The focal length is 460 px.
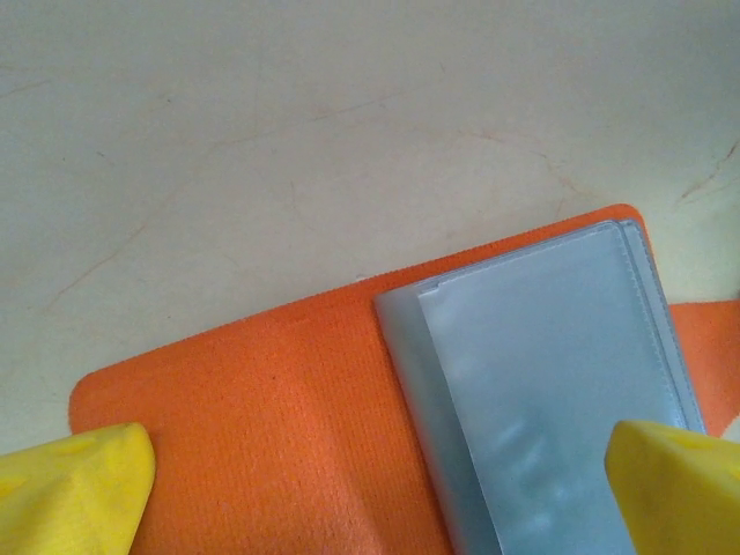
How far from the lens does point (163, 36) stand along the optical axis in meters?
0.11

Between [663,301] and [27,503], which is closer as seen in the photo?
[27,503]

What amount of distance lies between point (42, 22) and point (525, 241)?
0.433 feet

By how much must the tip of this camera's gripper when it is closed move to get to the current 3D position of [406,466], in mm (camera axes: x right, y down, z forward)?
(7, 12, 17)

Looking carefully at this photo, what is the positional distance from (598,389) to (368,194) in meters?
0.08

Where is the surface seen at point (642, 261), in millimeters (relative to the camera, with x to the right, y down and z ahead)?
(73, -4, 121)

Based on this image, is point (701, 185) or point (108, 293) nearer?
point (108, 293)

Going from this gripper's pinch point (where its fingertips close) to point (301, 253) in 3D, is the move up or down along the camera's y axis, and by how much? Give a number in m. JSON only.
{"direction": "up", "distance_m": 0.041}

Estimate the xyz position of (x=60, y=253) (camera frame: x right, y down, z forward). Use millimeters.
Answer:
(-72, -5, 105)

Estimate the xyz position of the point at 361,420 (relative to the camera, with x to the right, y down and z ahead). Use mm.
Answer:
(-2, 35, 111)

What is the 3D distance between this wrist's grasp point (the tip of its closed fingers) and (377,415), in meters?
0.02

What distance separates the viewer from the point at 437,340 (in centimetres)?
11.0

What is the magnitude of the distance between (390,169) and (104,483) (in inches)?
3.64

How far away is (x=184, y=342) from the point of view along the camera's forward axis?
107 millimetres

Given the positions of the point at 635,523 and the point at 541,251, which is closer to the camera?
the point at 635,523

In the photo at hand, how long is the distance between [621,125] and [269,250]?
10.7 cm

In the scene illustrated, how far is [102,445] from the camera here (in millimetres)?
81

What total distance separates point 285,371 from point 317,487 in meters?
0.03

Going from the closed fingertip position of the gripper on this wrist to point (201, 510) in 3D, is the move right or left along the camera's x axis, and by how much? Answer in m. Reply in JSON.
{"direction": "left", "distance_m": 0.040}

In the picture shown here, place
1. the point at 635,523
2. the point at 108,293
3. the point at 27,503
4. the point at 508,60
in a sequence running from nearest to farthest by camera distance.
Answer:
the point at 27,503 < the point at 635,523 < the point at 108,293 < the point at 508,60

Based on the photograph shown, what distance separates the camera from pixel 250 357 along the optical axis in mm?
108

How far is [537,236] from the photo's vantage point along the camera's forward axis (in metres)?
0.12

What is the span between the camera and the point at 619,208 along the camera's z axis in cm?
12.9

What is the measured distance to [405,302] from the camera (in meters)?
0.11

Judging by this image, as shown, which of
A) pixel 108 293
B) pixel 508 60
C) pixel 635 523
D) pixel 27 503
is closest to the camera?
pixel 27 503

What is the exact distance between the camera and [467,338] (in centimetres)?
11.1

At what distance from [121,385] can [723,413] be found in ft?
0.53
